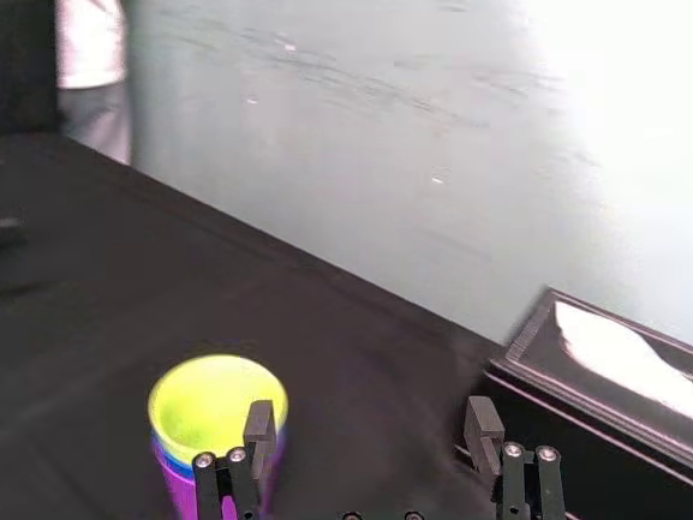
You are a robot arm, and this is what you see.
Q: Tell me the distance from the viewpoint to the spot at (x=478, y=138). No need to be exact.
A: 667 millimeters
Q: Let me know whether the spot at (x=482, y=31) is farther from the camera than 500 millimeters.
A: yes
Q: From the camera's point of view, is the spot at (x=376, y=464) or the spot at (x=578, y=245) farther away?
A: the spot at (x=578, y=245)
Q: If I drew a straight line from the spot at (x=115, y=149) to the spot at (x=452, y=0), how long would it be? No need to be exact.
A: 797 millimeters
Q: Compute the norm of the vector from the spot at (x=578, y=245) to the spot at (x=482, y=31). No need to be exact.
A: 308 millimeters
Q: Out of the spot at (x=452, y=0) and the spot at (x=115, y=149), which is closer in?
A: the spot at (x=452, y=0)
